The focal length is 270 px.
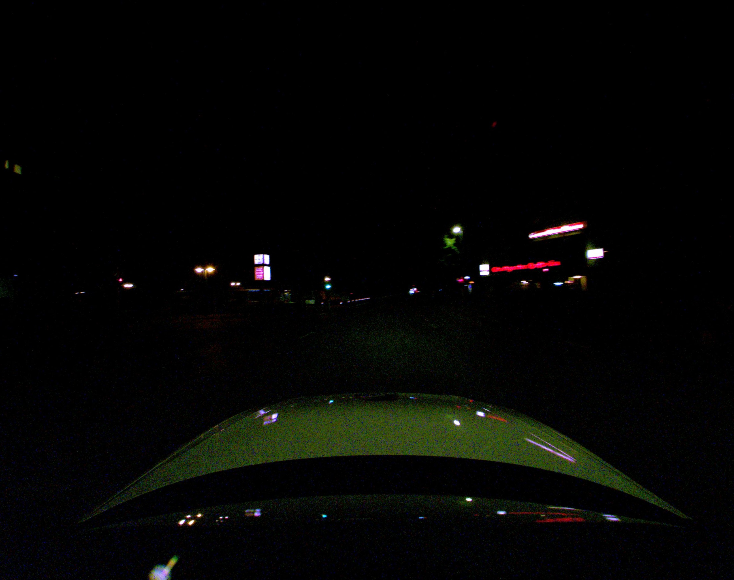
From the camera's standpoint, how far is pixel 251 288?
4652 centimetres

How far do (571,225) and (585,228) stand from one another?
111 centimetres

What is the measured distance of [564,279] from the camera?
2820cm

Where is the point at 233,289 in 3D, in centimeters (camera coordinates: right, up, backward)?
(-2306, -22, -4559)

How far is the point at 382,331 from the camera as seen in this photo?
11.0 m

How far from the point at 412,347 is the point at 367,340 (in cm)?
173

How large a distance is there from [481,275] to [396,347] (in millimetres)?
35553

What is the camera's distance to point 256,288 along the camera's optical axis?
4660 centimetres

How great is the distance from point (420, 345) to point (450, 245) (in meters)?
25.0

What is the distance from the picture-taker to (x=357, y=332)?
10.7m

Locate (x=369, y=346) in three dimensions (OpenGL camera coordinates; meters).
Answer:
(-0.08, -1.65, -7.85)

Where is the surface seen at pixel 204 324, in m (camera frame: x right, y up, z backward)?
(-9.79, -2.11, -15.99)

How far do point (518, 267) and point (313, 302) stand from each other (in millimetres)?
28083

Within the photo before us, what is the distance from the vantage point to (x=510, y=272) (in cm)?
3046

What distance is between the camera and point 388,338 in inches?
357

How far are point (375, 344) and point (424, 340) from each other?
1.73 metres

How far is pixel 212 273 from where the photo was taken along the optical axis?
2364cm

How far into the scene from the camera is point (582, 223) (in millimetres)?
24553
